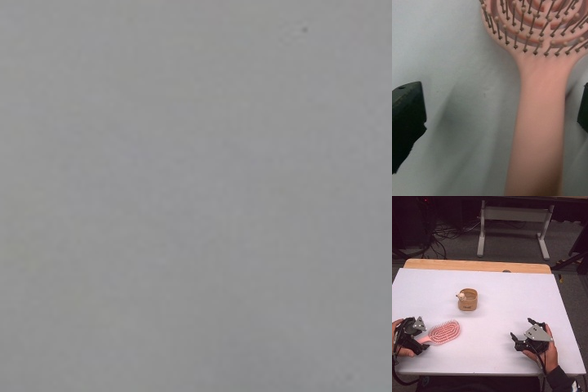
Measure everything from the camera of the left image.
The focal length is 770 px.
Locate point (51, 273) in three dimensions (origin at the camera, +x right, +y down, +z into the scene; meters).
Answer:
(-0.030, 0.016, 0.159)

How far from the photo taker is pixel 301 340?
171 millimetres

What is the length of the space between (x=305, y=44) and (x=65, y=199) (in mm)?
127

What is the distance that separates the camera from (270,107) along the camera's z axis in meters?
0.232

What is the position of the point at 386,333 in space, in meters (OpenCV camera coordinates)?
(0.044, 0.032, 0.182)

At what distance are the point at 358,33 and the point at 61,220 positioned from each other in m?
0.163

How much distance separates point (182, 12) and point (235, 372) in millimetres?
137

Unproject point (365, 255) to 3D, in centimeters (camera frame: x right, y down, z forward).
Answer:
(4.3, 1.5, 19.9)

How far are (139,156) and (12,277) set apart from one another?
0.053 metres

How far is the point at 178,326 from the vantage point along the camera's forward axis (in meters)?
0.161

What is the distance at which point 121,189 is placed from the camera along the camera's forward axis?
18.4 cm

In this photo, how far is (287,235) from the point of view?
19.4 centimetres

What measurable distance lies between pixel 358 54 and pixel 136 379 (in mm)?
169

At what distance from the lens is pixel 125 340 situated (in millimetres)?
154

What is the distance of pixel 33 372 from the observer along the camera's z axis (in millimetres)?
142

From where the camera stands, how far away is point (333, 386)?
6.50 inches

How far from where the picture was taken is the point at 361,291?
189mm

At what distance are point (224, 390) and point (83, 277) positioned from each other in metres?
0.037

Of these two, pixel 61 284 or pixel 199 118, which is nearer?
pixel 61 284
